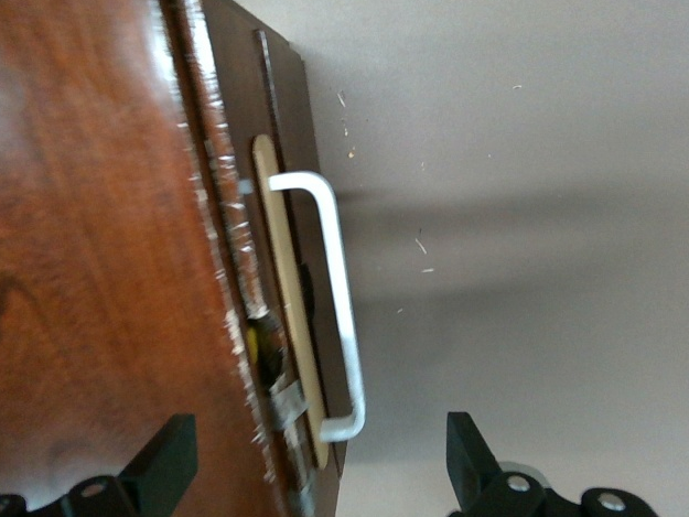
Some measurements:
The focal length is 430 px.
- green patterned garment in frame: N
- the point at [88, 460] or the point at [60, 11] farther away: The point at [88, 460]
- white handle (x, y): [344, 314]
